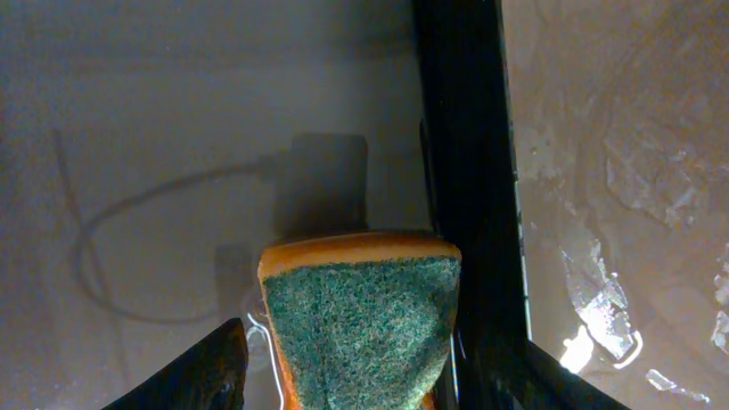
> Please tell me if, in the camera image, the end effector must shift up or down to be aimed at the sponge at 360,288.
The answer is up.
